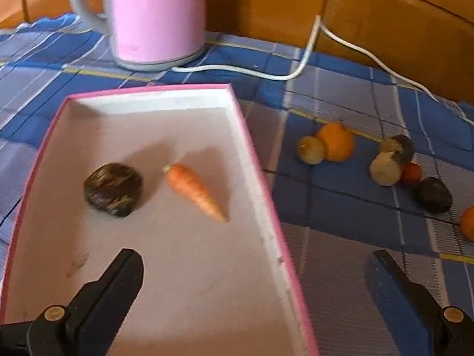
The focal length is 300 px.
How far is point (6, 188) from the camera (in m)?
0.211
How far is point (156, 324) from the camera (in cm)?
16.0
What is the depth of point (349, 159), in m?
0.308
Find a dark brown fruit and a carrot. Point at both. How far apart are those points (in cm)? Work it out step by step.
Dark brown fruit: pixel (112, 187), depth ≈ 20.3 cm
Carrot: pixel (179, 176), depth ≈ 22.8 cm
Gap across the image ≈ 4.7 cm
Depth gap = 22.8 − 20.3 = 2.5 cm
Total distance = √(gap across the image² + depth gap²) = √(4.7² + 2.5²) = 5.3 cm
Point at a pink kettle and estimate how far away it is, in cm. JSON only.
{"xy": [153, 24], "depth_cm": 33.7}
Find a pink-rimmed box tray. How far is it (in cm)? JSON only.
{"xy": [214, 341], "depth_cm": 15.9}
